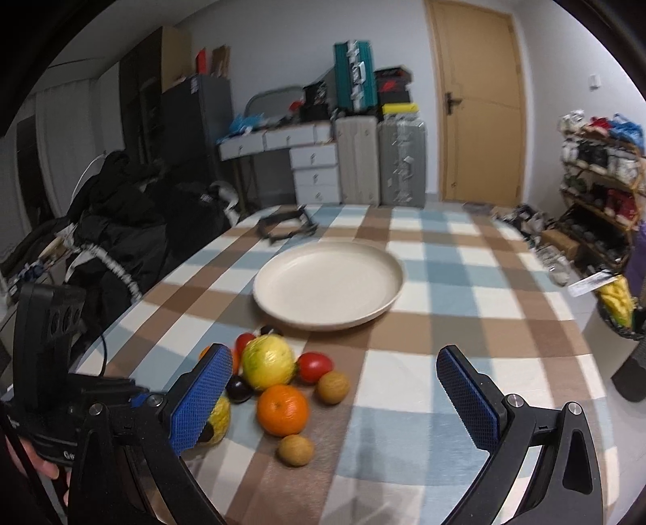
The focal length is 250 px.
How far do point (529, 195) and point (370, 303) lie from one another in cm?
263.9

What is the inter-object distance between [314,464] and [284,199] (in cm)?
242.4

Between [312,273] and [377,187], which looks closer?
[312,273]

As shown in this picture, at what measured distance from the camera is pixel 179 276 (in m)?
0.406

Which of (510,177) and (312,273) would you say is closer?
(312,273)

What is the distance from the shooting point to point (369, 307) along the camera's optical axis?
29.2 cm

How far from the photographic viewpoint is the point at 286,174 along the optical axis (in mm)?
2260

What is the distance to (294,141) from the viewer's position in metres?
1.640

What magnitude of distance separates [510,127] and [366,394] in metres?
2.644

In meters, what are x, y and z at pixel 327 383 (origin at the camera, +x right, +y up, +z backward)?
(-0.006, -0.083, -0.187)

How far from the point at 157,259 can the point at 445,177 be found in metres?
2.315

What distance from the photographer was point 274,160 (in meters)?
2.186

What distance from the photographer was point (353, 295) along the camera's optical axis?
12.43 inches

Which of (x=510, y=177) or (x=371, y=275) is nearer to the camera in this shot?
(x=371, y=275)

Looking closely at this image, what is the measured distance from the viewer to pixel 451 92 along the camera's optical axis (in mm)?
1554

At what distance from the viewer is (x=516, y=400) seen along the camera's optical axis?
2.47 inches

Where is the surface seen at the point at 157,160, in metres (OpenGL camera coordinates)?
(-1.905, 1.282, -1.929)
